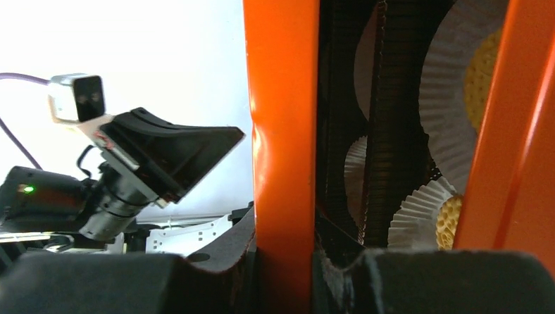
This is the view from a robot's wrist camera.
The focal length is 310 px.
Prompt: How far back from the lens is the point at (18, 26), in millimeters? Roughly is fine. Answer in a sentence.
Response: It's about 607mm away.

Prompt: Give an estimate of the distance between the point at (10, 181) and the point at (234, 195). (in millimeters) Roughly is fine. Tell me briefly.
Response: Looks like 627mm.

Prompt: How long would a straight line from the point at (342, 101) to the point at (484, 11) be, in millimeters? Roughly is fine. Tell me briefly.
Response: Roughly 156mm.

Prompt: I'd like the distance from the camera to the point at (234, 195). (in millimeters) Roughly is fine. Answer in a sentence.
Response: It's about 878mm away.

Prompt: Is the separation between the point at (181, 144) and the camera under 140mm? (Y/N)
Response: N

